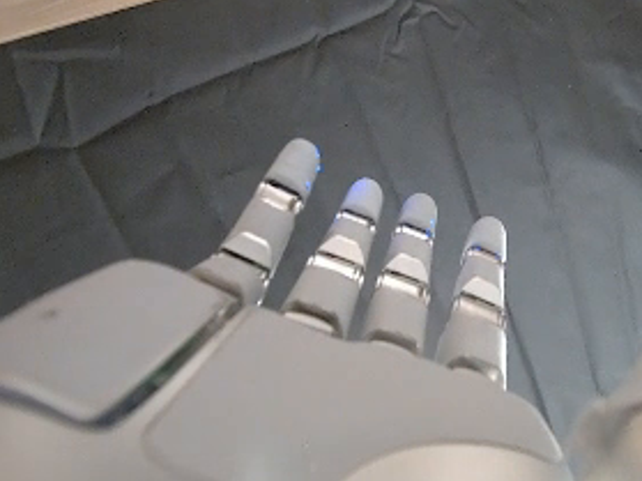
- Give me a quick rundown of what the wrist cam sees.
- A light grey robotic hand is stretched out over a dark, wrinkled cloth, with four fingers visible and some blue glints near the fingertips. There's a strip of light wood-like surface in the top left corner and a blurry pale shape at the lower right. Nothing is being held that I can see.
- what is distance of the spot at pixel (x=261, y=169) to the camera
[centimetres] Tell me briefly.
- About 60.8 centimetres from the camera.
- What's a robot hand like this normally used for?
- Grasping and handling objects
- What's the z-distance of the spot at pixel (x=555, y=196) from the camera? [centimetres] Answer in a sentence.
- The depth is 63.9 centimetres.
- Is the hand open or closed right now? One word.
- Open
- Depth to the black curtain near (x=146, y=205), please. [centimetres] Tell me briefly.
- Looks like 61.0 centimetres.
